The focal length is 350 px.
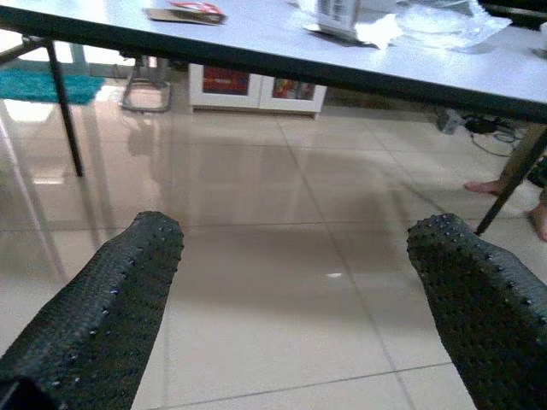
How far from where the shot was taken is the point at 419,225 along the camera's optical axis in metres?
0.10

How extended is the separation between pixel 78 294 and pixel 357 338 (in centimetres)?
93.4

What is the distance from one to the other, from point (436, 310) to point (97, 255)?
0.268 feet

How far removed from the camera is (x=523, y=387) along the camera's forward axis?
0.201 feet

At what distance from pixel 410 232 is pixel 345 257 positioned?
103.2 cm

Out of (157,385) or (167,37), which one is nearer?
(167,37)

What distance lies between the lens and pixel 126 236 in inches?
3.08

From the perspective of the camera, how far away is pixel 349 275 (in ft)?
3.43

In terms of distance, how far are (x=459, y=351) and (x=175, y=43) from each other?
0.41m

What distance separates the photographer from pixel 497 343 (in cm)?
6.7

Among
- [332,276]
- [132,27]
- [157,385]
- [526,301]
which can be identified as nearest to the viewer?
[526,301]

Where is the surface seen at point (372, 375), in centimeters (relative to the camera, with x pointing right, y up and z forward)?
(24.0, -42.2, 82.4)

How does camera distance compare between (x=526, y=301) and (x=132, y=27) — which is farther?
(x=132, y=27)

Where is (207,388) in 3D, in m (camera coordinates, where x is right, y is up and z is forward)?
(-0.142, -0.410, 0.747)

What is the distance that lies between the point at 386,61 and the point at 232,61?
205 millimetres

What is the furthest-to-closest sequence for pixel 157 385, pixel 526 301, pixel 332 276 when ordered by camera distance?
1. pixel 332 276
2. pixel 157 385
3. pixel 526 301

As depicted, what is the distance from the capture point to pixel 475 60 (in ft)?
1.79

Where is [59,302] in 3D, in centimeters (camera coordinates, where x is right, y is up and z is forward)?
(-3.7, -1.8, 6.0)

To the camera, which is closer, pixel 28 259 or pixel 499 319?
pixel 499 319

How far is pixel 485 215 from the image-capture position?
1.38 m

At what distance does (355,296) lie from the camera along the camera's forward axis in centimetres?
98.8

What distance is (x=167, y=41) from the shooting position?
0.39m

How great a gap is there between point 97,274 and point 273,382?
0.82 metres
